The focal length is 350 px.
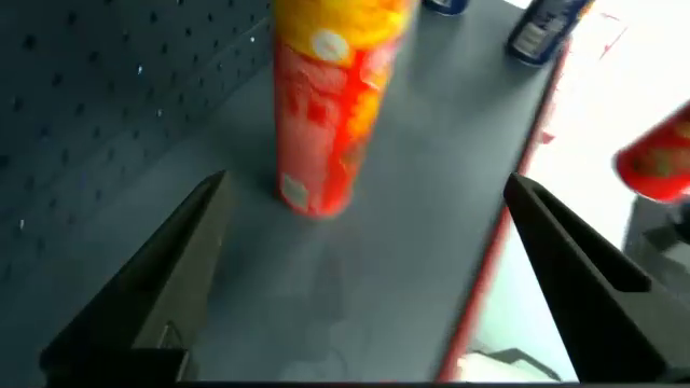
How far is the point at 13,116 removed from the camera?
0.633 ft

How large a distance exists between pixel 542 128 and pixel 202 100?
1.189ft

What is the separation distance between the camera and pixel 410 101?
0.39 metres

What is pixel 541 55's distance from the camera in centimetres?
43.7

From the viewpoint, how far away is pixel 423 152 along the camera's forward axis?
0.35m

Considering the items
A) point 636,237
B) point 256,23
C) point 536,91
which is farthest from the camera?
point 636,237

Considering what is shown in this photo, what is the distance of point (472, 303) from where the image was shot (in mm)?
284

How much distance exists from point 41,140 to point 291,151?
15.2cm

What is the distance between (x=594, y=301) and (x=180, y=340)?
0.10m

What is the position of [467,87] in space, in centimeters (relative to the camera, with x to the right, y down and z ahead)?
(14.1, -13.5, 41.4)

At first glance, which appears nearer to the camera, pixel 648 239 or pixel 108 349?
pixel 108 349

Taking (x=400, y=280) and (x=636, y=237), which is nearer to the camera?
(x=400, y=280)

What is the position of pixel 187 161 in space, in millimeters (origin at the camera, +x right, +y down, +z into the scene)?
(-146, -37, 316)

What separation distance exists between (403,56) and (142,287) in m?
0.42

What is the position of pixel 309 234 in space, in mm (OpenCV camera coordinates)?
(-32, 28, 298)

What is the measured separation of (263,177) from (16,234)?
173mm

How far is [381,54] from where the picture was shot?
171 millimetres

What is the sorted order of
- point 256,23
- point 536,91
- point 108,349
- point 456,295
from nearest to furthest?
point 108,349
point 456,295
point 256,23
point 536,91

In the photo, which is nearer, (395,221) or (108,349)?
(108,349)

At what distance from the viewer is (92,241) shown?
0.890 feet

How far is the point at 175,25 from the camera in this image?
0.849 feet

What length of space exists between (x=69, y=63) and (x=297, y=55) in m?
0.15

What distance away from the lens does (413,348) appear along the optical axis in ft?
0.85
